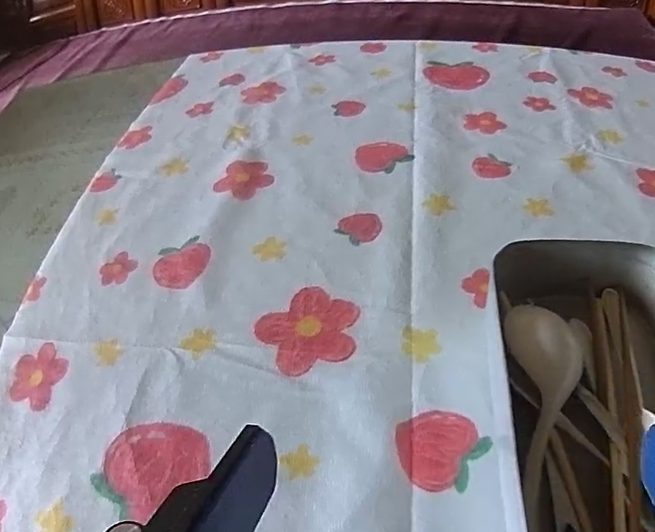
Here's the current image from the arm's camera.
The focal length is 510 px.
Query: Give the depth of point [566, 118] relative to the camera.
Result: Around 0.49 metres.
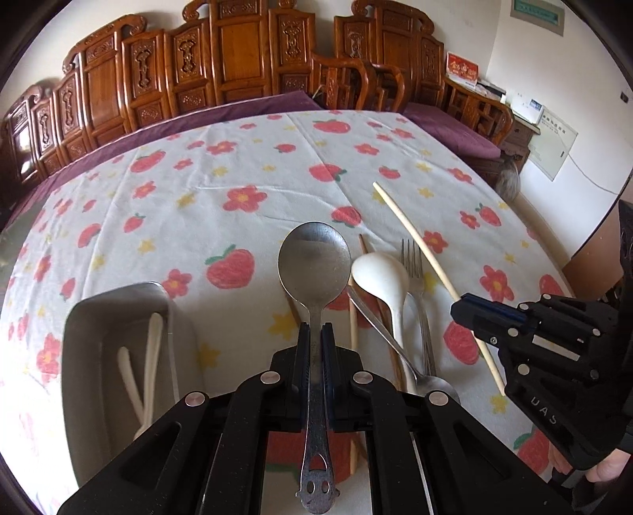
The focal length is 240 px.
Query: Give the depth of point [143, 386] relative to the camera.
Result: Around 0.15 metres.
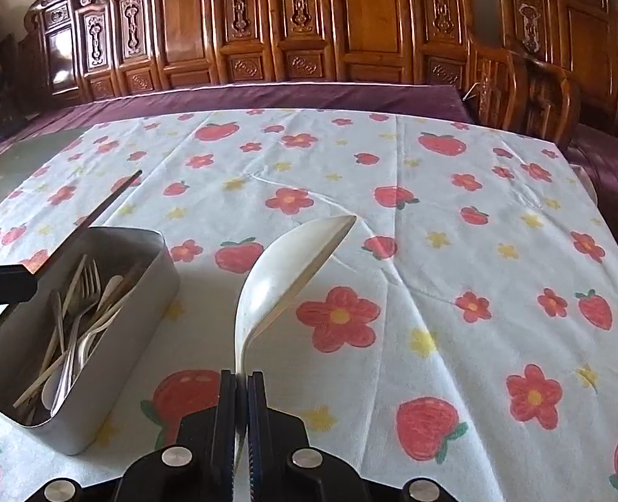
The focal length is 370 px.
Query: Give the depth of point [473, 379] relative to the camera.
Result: Around 0.26 metres.
